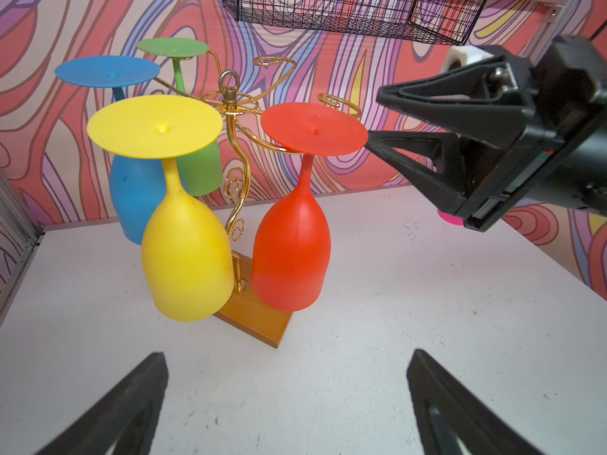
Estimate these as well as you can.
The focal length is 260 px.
| tip-to-rack near (230, 97) offset | 4.8 centimeters left, 7.9 centimeters up, 21.1 centimeters forward |
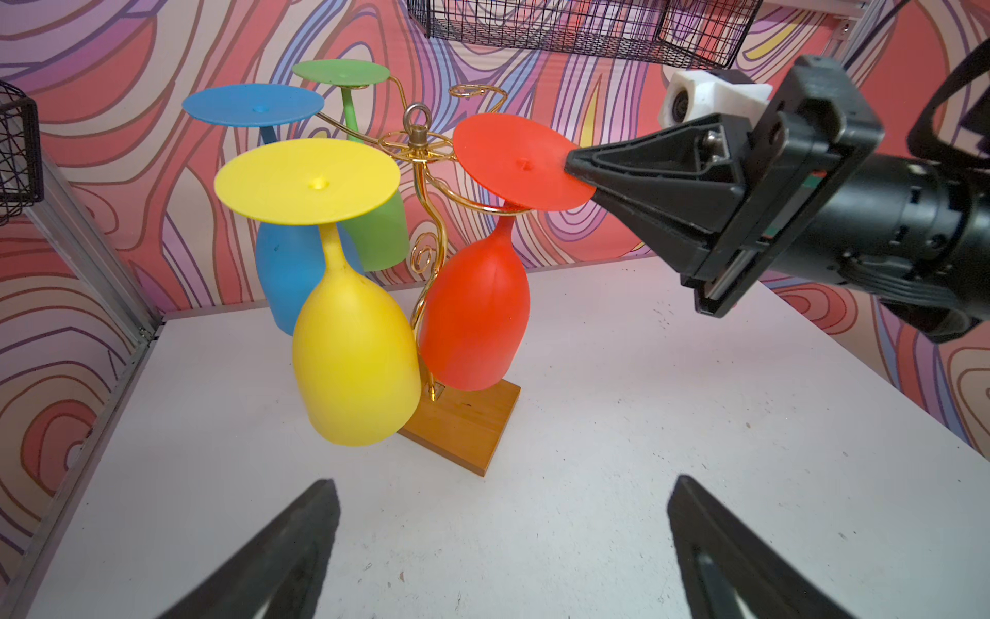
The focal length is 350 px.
| tip-to-rack near (416, 141) offset | 5.6 centimeters left, 7.4 centimeters up, 21.3 centimeters forward |
